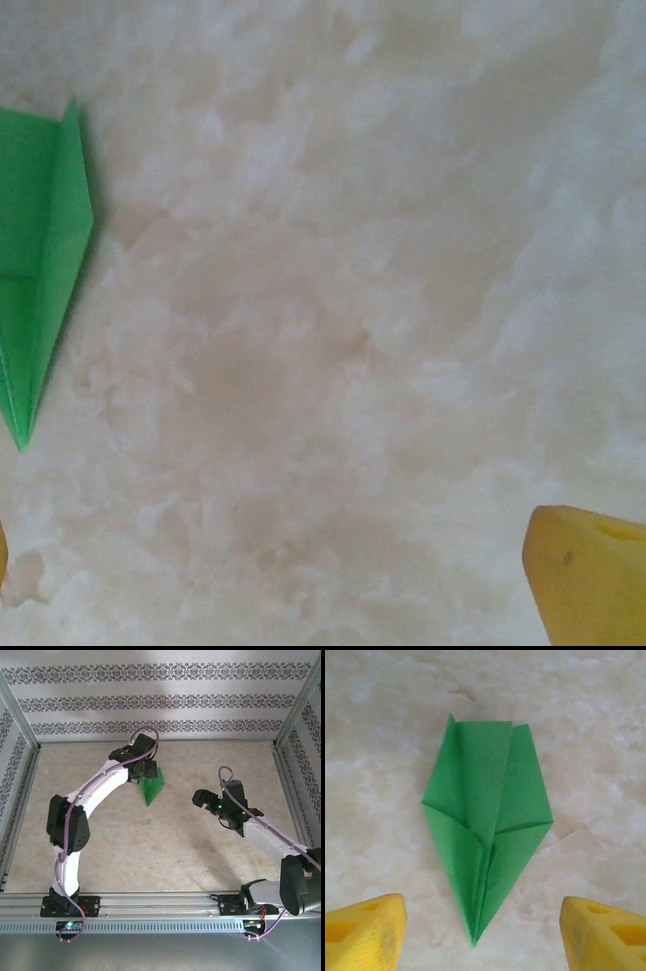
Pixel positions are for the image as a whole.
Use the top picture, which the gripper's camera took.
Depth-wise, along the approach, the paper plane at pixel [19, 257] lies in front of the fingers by 8.9 in.
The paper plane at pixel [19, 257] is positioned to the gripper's left.
